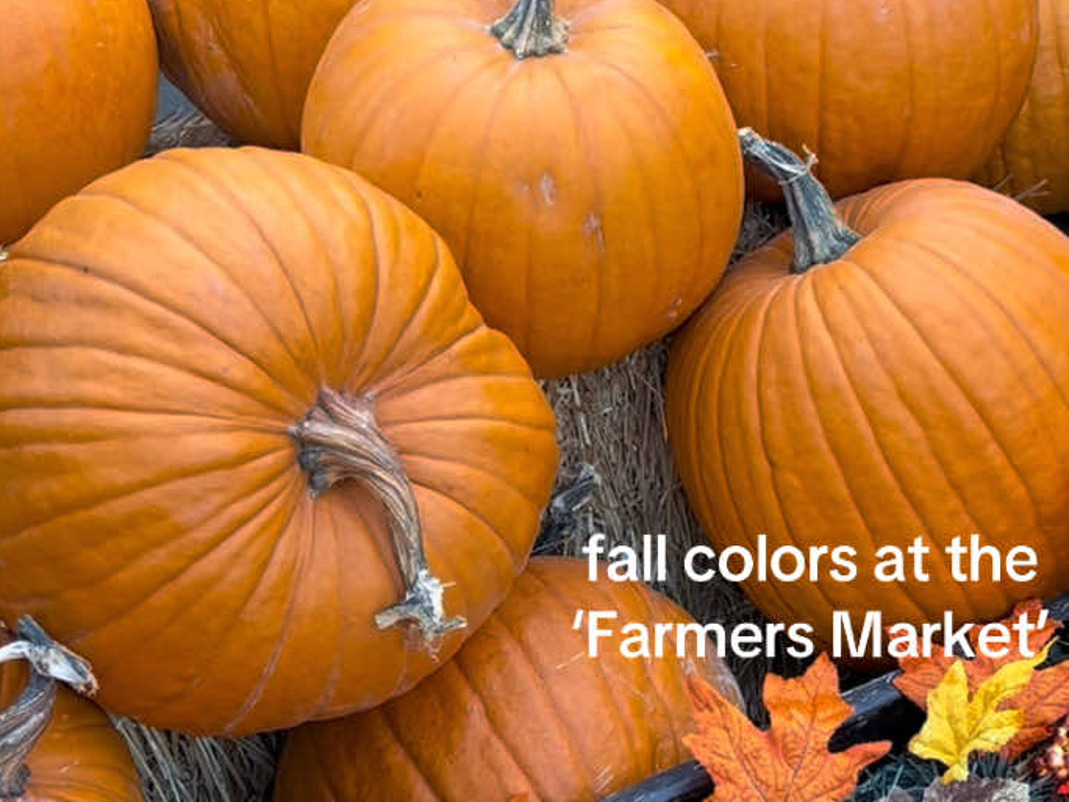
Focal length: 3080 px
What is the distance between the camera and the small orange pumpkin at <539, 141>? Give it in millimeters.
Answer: 1967 millimeters
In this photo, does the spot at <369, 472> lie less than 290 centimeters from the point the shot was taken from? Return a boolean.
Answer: true
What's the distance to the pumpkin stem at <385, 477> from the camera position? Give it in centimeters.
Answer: 180.6 centimeters
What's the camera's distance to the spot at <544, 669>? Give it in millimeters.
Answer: 2014 millimeters
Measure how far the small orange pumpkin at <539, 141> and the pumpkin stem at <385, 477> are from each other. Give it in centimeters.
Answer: 27.8 centimeters
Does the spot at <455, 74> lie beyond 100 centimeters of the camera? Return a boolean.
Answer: true
